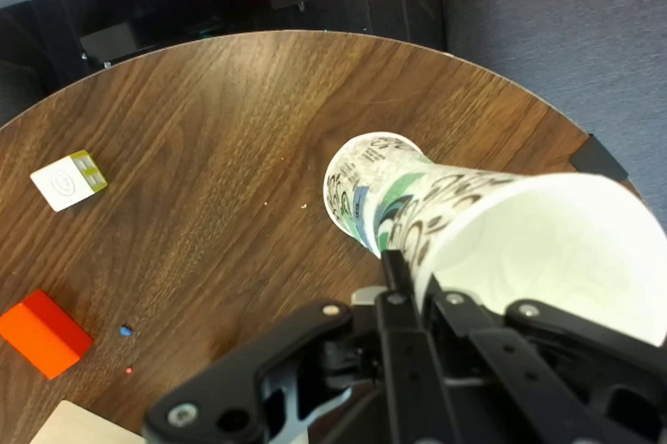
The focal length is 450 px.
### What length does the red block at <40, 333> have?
6.0 centimeters

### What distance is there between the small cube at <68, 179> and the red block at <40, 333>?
11.8 centimeters

